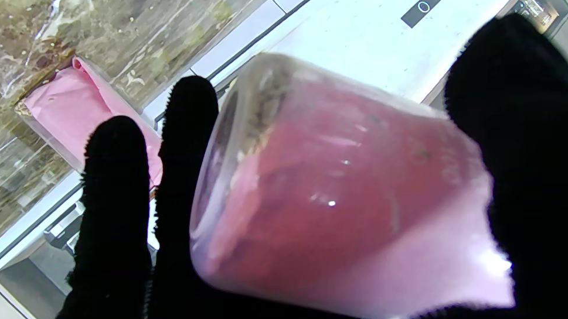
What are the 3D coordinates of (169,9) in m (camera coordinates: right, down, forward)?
(-0.099, -0.130, 0.269)

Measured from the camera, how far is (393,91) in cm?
70.7

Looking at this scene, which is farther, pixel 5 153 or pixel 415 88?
pixel 415 88

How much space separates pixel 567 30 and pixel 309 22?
71.8cm

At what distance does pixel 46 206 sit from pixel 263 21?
0.524 metres

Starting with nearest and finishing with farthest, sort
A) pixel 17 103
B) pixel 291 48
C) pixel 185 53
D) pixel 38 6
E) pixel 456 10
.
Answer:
pixel 38 6 → pixel 17 103 → pixel 185 53 → pixel 291 48 → pixel 456 10

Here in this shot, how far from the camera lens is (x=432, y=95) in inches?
28.48

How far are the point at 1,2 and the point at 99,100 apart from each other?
3.27 inches

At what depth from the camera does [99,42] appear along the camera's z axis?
22.5cm

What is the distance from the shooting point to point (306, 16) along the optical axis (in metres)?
0.673

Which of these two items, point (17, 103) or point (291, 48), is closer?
point (17, 103)

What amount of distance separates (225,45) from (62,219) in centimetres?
43.1

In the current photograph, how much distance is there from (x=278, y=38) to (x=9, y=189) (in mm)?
516

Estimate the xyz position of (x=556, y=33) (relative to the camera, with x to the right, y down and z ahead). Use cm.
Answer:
(70.8, -32.8, 84.8)

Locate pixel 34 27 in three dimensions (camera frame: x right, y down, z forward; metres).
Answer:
(-0.132, -0.070, 0.160)

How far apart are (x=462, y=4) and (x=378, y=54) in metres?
0.273

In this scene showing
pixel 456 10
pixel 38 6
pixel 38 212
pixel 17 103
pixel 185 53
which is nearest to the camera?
pixel 38 6

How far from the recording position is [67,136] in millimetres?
209

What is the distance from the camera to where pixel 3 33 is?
5.79 inches

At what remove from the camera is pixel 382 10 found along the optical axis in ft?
2.363

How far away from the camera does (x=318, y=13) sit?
2.233 ft

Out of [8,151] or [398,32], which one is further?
[398,32]

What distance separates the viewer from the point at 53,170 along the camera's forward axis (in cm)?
38.5
